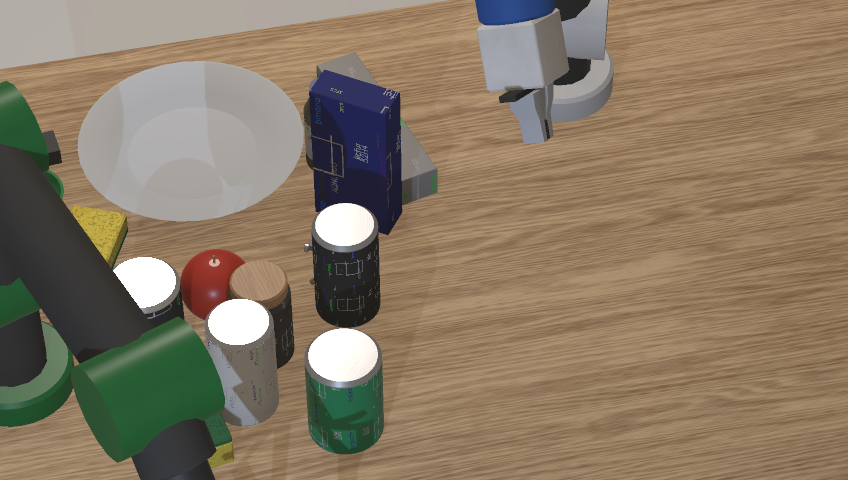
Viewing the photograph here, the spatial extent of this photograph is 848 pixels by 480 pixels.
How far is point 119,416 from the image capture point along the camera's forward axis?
2166 mm

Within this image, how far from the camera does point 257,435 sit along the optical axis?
8.430 feet

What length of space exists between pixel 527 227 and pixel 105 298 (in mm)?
648

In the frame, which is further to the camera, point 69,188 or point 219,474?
point 69,188

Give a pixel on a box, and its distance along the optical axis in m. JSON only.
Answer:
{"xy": [356, 146], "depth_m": 2.669}

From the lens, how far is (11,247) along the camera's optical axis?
7.473 feet

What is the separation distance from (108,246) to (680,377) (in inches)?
23.62

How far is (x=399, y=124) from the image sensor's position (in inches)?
105.08

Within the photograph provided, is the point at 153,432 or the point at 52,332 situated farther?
the point at 52,332

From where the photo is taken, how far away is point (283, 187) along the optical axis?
2.796 meters

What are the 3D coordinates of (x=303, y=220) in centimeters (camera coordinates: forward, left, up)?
(276.3, 12.6, 2.0)

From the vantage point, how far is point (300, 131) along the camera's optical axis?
110.93 inches

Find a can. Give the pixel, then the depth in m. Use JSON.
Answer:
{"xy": [346, 265], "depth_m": 2.587}

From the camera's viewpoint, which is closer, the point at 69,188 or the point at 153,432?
the point at 153,432

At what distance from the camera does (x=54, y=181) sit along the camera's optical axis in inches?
109.36

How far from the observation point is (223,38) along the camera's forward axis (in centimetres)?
295.3

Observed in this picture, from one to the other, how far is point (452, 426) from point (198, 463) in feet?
1.410

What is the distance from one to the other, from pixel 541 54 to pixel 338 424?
0.427 m

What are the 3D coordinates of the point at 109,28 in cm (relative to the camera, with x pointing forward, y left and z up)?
(397.3, 47.5, 31.9)
